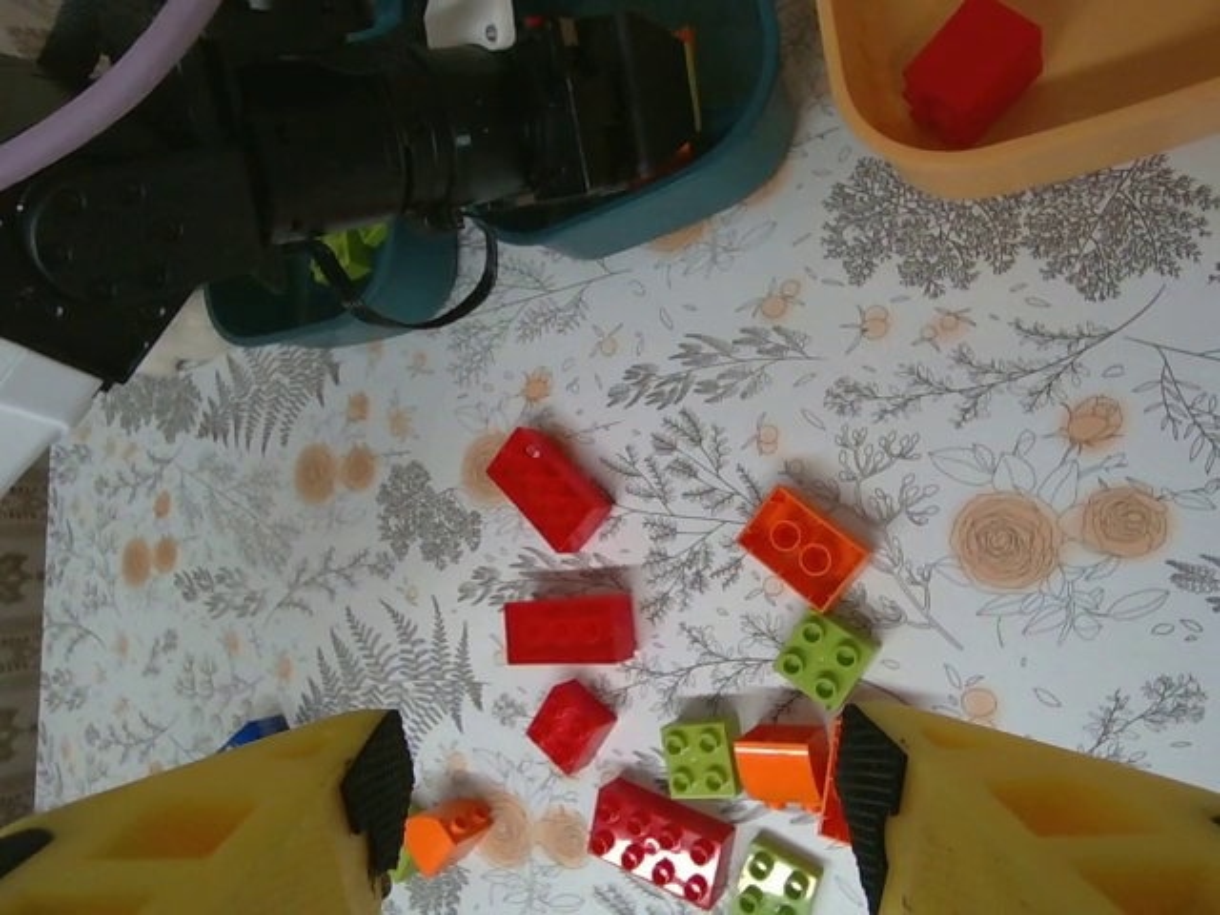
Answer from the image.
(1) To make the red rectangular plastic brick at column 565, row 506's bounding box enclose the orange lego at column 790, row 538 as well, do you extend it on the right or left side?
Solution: right
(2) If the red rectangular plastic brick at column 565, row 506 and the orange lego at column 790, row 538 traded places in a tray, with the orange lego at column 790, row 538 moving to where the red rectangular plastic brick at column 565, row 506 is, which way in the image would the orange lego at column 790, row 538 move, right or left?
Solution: left
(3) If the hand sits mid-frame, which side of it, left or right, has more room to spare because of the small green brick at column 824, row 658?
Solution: left
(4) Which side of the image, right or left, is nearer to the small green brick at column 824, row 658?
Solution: right
